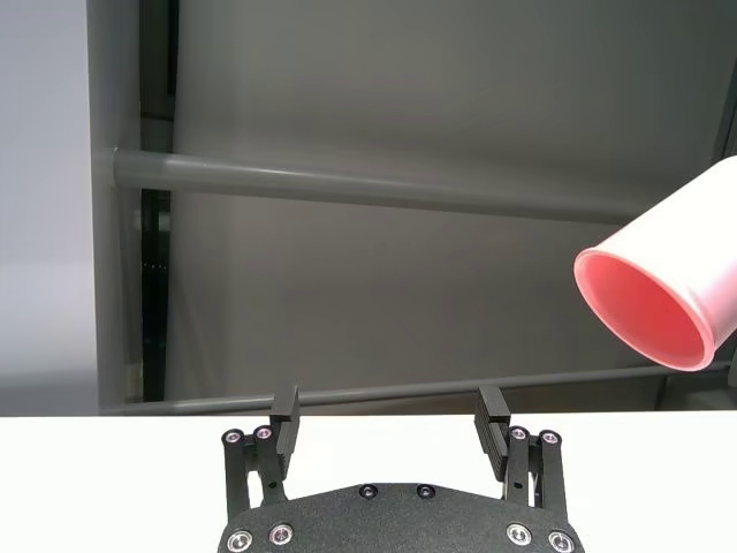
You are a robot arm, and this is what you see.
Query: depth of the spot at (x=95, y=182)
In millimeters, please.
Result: 434 millimeters
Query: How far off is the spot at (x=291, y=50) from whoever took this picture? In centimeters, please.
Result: 77.3 centimeters
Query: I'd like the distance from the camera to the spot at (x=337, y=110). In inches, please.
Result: 32.2 inches
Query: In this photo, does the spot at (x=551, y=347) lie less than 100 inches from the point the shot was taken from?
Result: yes
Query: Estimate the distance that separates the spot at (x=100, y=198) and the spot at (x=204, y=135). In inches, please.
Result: 13.7 inches
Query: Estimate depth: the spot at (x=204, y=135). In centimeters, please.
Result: 76.8 centimeters
